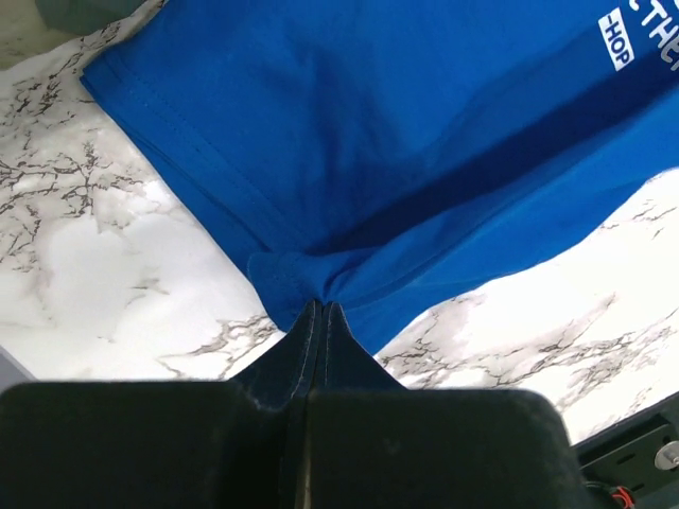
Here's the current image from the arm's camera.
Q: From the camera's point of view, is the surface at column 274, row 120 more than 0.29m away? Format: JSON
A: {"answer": false}
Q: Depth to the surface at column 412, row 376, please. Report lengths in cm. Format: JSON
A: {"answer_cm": 27.5}
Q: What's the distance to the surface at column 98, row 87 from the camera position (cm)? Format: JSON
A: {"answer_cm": 18.4}
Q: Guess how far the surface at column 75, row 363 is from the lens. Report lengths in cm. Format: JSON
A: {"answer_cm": 23.5}
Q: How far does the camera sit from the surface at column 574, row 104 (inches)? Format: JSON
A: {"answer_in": 8.5}
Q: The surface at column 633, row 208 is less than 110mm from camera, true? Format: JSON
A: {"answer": false}
